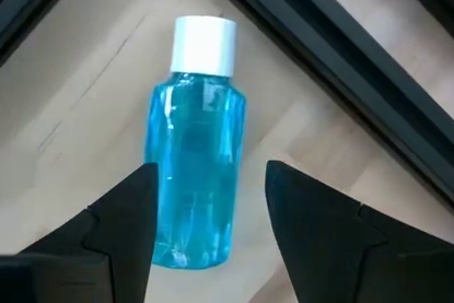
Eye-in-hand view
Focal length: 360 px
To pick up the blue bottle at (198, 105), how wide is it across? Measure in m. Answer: 0.034 m, roughly.
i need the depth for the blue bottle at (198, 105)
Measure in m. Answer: Somewhere near 0.123 m.
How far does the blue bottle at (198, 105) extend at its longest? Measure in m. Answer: I'd say 0.088 m.
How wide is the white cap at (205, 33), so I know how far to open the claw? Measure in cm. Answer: 2.1 cm, roughly.
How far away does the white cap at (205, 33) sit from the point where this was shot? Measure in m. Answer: Roughly 0.123 m from the viewpoint.
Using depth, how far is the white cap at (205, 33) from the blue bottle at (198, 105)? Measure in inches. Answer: Estimated: 1.0 in.
